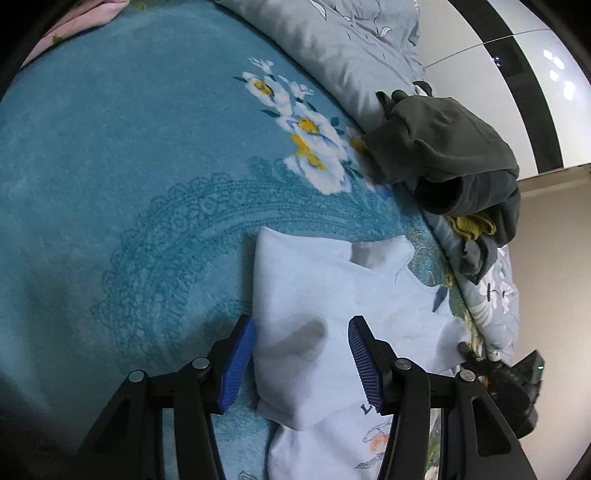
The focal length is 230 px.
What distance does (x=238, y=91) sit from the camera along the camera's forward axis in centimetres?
16.5

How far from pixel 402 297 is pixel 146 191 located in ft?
0.83

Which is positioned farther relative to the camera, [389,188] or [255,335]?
[389,188]

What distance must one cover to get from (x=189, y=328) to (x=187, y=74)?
0.678 feet

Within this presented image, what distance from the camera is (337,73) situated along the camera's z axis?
21.2 cm

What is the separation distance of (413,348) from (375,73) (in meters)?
0.38

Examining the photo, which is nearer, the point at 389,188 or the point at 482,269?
the point at 389,188

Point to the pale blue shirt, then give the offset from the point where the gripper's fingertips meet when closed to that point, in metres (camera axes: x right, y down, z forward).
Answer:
(332, 295), offset (0.026, -0.004, 0.033)

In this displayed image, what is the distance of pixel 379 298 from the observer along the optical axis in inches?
7.84

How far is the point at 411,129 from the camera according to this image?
0.20 m

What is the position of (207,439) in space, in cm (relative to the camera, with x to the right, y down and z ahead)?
(-2.4, 5.0, 4.2)

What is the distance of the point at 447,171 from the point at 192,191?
0.801 feet

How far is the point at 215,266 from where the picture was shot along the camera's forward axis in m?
0.13

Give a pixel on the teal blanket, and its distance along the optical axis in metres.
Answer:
[111,166], 0.100 metres

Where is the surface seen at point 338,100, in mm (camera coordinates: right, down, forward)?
(53, -197, 239)

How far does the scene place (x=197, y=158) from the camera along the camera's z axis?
13.7cm

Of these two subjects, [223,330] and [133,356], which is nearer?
[133,356]

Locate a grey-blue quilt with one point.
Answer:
(332, 41)

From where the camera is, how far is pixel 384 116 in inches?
9.13

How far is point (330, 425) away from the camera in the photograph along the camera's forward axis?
14.6 centimetres
